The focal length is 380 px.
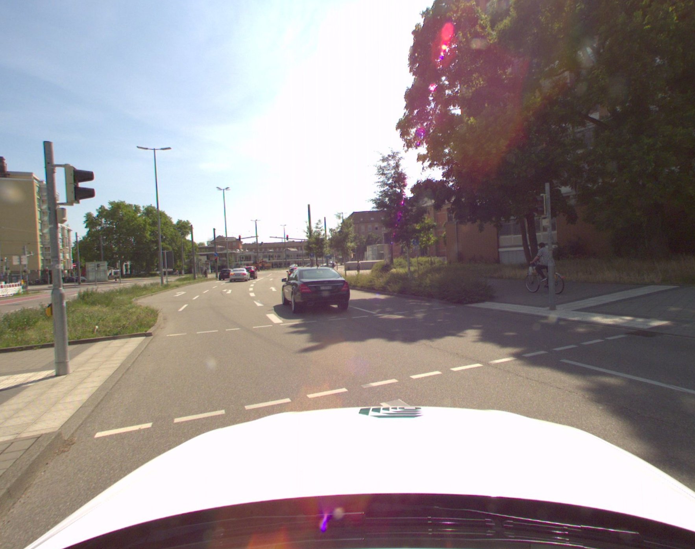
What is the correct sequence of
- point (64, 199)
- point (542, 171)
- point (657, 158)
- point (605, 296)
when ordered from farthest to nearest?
1. point (542, 171)
2. point (657, 158)
3. point (605, 296)
4. point (64, 199)

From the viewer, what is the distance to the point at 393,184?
18121 millimetres

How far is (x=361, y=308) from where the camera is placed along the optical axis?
1309 cm

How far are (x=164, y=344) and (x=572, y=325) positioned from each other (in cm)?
870

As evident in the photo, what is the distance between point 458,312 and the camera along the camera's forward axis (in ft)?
36.2

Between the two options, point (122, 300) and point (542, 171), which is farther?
point (122, 300)

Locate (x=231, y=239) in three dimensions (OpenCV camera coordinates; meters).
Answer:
(-16.50, -5.03, 57.45)

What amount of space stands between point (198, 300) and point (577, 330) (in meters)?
17.8

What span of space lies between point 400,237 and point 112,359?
41.6 feet

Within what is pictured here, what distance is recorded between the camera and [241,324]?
10.9 m

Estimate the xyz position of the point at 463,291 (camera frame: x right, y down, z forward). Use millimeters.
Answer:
(4110, 590, 13030)

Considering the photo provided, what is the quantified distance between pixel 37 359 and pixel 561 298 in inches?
520

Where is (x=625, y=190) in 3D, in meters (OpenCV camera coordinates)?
(10.73, -3.18, 13.59)

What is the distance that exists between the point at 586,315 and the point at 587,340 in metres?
2.93

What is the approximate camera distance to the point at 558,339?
6691mm

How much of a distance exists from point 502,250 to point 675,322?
2897cm

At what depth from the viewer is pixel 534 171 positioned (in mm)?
15764

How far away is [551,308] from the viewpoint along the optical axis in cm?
1013

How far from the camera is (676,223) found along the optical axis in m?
23.6

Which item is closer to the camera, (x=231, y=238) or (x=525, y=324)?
(x=525, y=324)

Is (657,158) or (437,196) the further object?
(437,196)

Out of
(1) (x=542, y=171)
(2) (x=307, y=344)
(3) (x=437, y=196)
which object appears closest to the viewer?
(2) (x=307, y=344)

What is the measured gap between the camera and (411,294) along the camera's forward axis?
16.7 m
